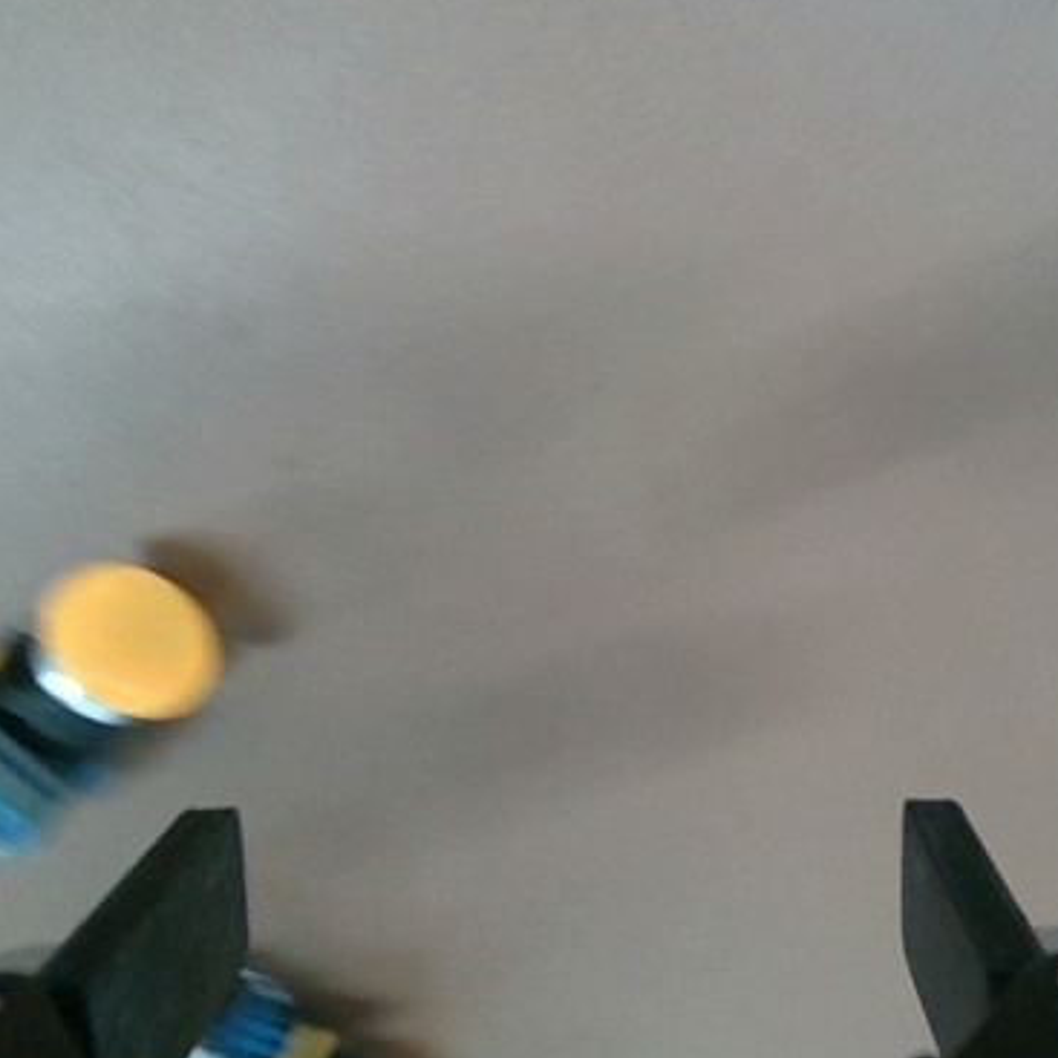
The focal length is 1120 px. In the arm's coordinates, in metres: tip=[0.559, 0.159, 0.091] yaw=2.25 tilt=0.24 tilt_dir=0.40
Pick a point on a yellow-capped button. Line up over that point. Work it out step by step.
Yellow-capped button: pixel (125, 641)
Where the gripper would land: (632, 542)
Error right in the image ≈ -0.110 m
Error up in the image ≈ -0.014 m
Image right, in the arm's axes = (cos(yaw), sin(yaw)) = (cos(2.25), sin(2.25)) = (-0.628, 0.778)
Image up, in the arm's axes = (-sin(yaw), cos(yaw)) = (-0.778, -0.628)
Move = error right × image right + error up × image up = -0.110 × (-0.628, 0.778) + (-0.014) × (-0.778, -0.628) = (0.080, -0.077) m
Target = tip + move = (0.559, 0.159) + (0.080, -0.077) = (0.639, 0.082) m
Distance to move = √(0.080² + (-0.077)²) = 0.111 m
Lined up before moving (within 0.02 m)? 0.111 ≥ 0.02, so no
